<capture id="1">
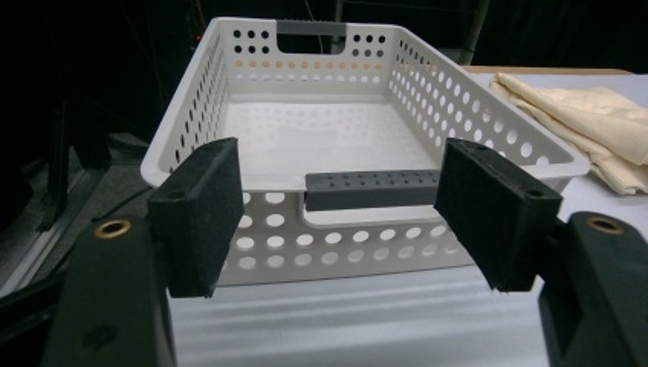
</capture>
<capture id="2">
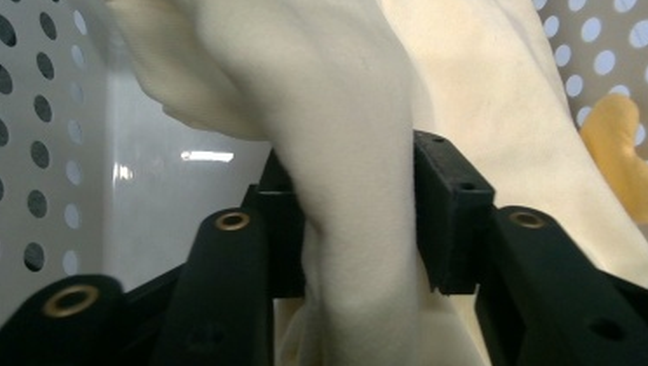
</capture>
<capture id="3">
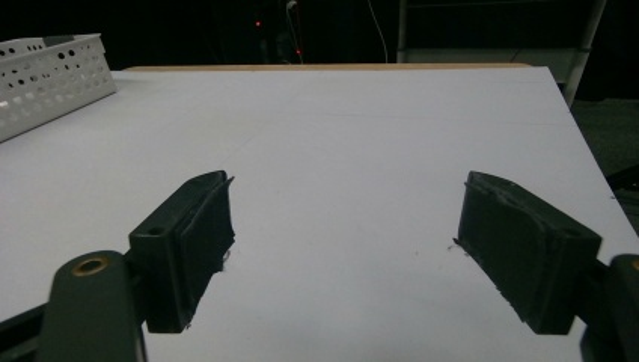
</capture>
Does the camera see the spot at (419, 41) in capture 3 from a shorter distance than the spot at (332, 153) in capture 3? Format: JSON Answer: {"value": false}
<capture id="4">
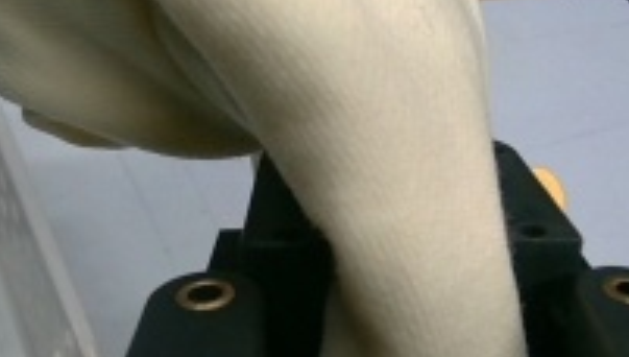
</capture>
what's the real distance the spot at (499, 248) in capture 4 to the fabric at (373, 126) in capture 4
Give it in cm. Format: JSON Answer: {"value_cm": 2.1}
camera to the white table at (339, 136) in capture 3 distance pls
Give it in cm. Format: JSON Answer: {"value_cm": 29.9}
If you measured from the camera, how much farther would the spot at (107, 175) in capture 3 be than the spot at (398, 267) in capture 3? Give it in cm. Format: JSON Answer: {"value_cm": 11.8}
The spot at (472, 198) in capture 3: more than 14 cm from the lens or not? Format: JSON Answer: {"value": false}
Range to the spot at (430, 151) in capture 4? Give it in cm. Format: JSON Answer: {"value_cm": 7.8}
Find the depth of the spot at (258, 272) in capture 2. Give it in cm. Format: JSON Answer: {"value_cm": 6.3}
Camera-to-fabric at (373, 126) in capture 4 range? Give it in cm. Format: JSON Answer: {"value_cm": 7.6}
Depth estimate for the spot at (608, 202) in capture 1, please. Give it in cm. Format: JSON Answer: {"value_cm": 27.2}
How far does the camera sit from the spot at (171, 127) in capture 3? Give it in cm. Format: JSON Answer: {"value_cm": 36.4}
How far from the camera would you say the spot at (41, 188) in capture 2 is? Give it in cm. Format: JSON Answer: {"value_cm": 10.8}
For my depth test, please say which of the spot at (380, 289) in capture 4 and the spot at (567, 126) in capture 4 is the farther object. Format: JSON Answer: {"value": "spot at (567, 126) in capture 4"}
